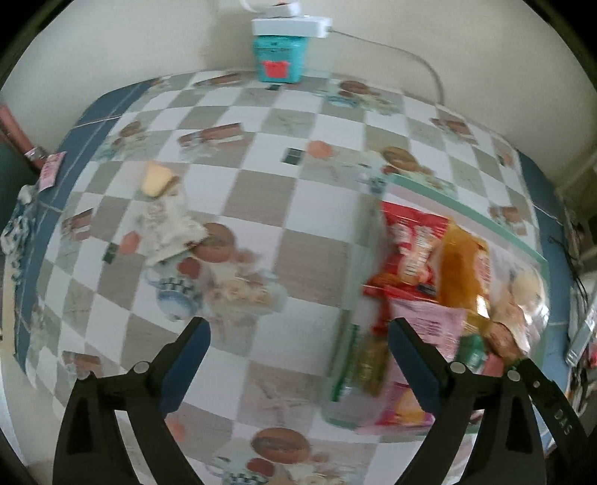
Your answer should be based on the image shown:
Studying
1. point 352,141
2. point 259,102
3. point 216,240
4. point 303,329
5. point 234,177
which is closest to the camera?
point 303,329

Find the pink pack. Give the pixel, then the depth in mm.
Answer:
[429,328], 128 mm

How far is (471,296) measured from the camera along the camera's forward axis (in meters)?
0.151

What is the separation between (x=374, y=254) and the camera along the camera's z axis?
0.203 meters

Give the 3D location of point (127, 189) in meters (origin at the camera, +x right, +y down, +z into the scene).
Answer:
(-0.221, -0.087, 0.227)

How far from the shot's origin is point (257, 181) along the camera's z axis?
0.229 metres

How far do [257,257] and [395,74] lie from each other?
39.8 cm

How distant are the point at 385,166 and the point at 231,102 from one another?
9.58 inches

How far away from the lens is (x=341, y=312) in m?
0.189

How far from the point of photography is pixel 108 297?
0.184 meters

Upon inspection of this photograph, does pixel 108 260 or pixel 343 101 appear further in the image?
pixel 343 101

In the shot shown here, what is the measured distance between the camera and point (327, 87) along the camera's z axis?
0.974ft

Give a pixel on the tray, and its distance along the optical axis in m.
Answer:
(463, 209), 0.200 m

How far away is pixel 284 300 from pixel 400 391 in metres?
0.117

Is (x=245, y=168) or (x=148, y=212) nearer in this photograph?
(x=148, y=212)

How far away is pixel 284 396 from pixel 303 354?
0.133ft

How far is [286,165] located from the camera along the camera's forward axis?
0.777 ft

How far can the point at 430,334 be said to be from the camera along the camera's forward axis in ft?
0.412

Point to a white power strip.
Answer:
[288, 27]

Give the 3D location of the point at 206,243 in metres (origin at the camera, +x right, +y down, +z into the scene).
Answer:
(-0.087, -0.013, 0.207)
